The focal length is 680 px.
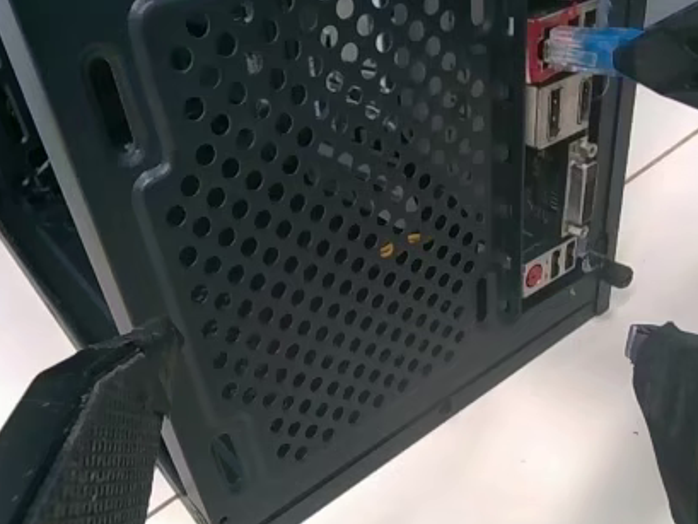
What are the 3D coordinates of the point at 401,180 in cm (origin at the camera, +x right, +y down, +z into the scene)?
(1.5, -2.3, 18.9)

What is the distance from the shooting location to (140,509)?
8.5 cm

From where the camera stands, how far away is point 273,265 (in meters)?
0.17

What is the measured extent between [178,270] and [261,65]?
5.0cm

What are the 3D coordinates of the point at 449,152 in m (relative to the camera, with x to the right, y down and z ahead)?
(0.029, -0.031, 0.196)

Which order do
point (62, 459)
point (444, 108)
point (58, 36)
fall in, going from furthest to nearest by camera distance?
point (444, 108) > point (58, 36) > point (62, 459)

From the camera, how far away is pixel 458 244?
0.706 ft

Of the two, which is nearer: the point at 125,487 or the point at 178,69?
the point at 125,487

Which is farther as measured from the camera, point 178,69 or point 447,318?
point 447,318

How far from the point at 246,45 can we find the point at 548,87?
10.9 centimetres

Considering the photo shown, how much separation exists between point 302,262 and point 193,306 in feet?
0.10

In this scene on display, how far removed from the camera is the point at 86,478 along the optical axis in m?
0.07

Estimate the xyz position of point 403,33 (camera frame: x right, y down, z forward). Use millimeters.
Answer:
(14, -57, 170)

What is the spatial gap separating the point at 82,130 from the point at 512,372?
0.19 m

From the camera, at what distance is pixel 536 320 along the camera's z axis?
264mm

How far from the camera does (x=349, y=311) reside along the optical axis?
19.6 cm

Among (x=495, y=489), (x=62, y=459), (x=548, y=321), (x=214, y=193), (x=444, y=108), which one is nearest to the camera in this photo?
(x=62, y=459)

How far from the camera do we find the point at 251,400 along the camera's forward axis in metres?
0.19

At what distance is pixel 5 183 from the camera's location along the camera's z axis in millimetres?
500

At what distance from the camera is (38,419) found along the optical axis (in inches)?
2.73

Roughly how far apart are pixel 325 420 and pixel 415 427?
1.80 inches

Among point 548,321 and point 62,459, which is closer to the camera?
point 62,459

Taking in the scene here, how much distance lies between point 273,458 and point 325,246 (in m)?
0.07
